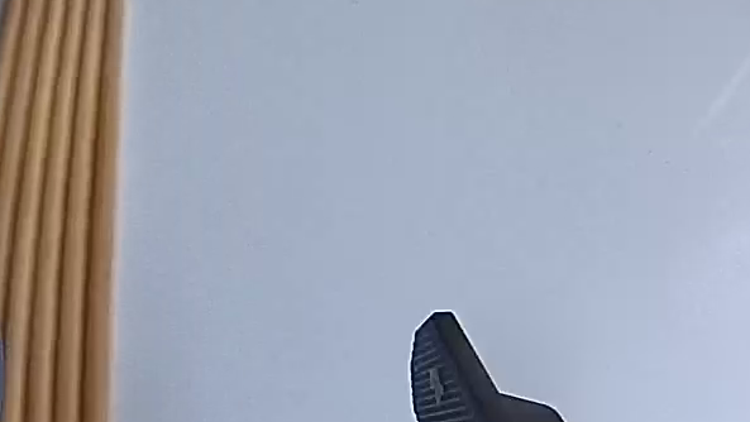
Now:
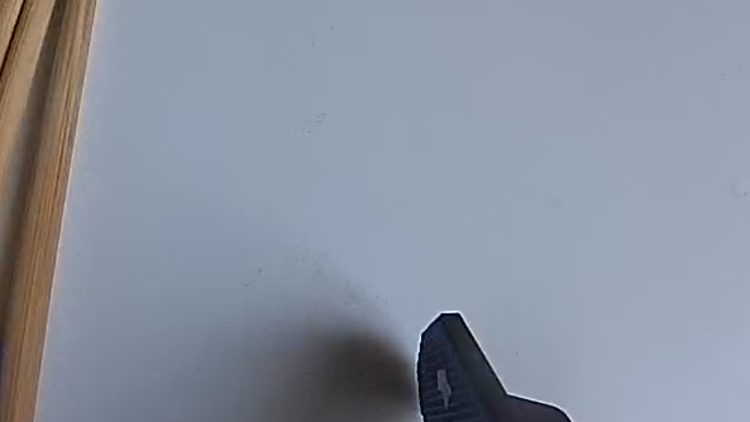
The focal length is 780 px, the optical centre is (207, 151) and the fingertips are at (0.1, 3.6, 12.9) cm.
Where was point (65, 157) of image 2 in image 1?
[114, 175]
